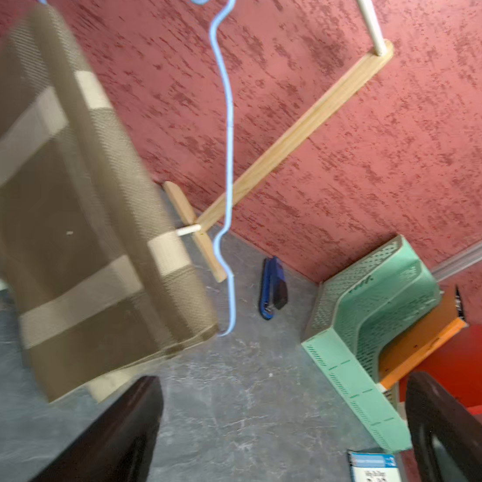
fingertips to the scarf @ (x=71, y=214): 26.0 cm
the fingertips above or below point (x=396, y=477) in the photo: above
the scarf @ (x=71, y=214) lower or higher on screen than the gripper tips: higher
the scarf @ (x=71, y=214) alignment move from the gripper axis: 19.0 cm to the left, 2.6 cm down
